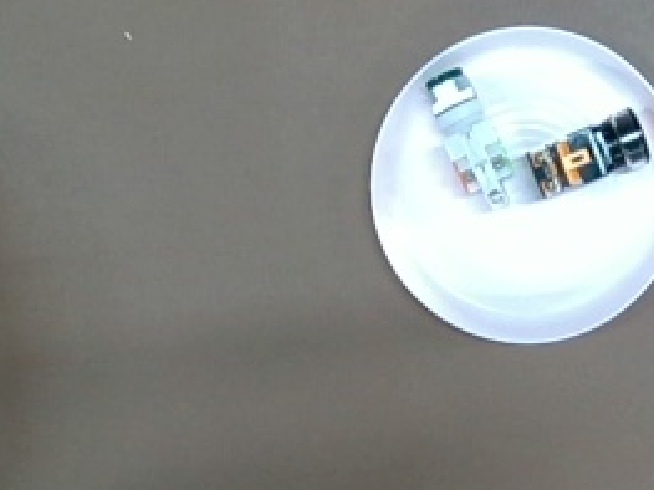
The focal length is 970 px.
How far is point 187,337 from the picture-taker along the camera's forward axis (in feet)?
2.056

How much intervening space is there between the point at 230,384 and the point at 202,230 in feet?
0.322

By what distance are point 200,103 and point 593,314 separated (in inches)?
10.65

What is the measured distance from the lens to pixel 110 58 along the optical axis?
62.4cm

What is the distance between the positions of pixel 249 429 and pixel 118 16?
26.4 cm

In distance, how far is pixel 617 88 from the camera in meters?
0.559

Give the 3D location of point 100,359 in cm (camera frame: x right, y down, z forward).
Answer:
(-14.1, 7.4, 63.9)

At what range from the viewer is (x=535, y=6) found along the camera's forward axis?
1.871 feet

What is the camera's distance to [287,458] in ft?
2.032

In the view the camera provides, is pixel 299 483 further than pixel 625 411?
Yes

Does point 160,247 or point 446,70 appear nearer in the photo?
point 446,70

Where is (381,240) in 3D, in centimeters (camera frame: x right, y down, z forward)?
(3.4, -0.3, 57.9)

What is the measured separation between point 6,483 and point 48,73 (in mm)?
264

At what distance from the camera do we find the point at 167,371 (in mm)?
631

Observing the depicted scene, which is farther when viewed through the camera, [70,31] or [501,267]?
[70,31]

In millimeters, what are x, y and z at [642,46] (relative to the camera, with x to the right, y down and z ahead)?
(187, -119, 559)

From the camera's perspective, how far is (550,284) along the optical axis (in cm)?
57.6

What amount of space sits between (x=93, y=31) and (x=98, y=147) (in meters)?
0.070

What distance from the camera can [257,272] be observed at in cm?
61.5

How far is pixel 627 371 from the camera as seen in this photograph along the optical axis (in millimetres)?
571

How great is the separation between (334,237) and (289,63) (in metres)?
0.107
